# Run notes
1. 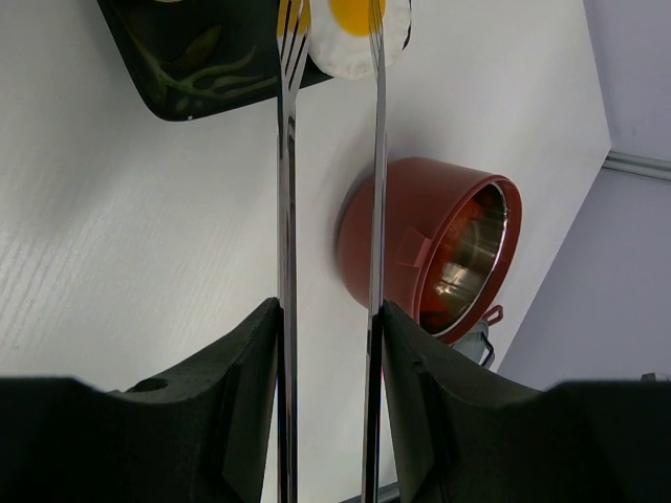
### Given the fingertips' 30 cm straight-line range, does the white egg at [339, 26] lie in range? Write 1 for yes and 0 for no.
1

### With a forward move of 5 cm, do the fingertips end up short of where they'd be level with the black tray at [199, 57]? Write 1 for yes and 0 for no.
1

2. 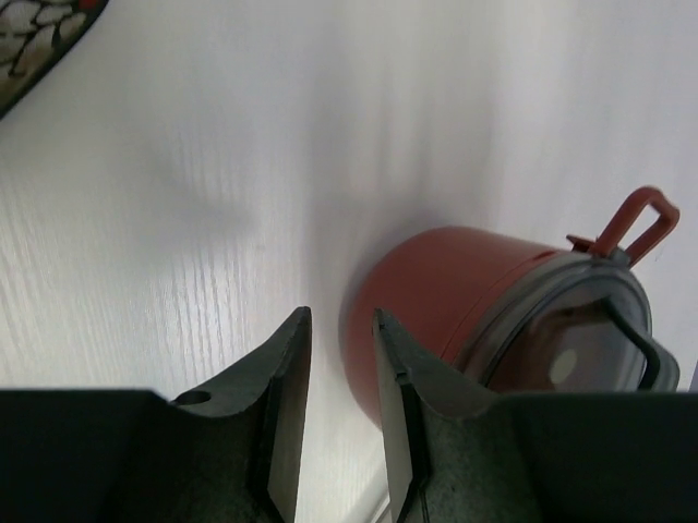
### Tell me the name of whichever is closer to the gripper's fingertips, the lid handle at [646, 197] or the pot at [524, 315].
The pot

